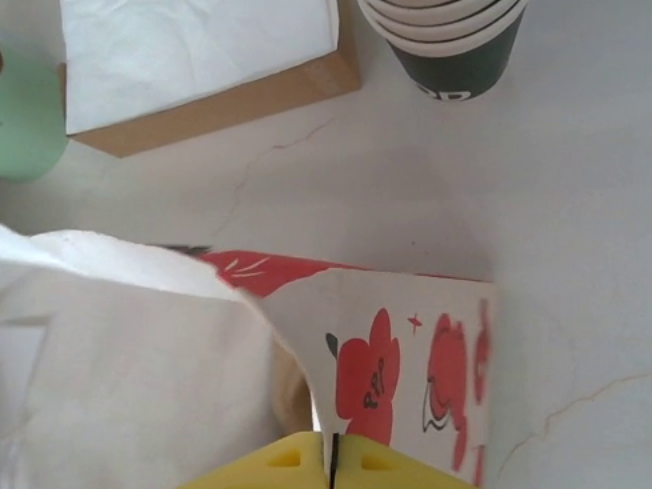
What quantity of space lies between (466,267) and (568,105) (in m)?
0.119

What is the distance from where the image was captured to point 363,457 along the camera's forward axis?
0.080 metres

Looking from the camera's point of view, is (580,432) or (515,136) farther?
(515,136)

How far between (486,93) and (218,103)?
0.178 m

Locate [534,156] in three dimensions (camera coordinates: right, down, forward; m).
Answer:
(0.131, -0.055, 0.334)

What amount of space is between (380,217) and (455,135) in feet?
0.239

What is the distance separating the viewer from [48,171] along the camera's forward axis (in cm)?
44.8

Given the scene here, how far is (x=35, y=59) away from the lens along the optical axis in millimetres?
468

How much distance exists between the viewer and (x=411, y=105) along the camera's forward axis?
36.1 centimetres

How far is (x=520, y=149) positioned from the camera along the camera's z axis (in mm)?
337

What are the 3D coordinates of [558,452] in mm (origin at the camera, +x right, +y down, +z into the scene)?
(141, 126, 309)

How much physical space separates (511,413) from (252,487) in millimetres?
288

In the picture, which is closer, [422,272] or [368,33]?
[422,272]

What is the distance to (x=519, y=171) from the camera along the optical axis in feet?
1.100

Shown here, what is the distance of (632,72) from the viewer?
1.058 feet

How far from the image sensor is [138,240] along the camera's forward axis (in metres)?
0.415

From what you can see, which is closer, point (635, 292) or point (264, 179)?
point (635, 292)

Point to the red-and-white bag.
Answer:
(396, 355)
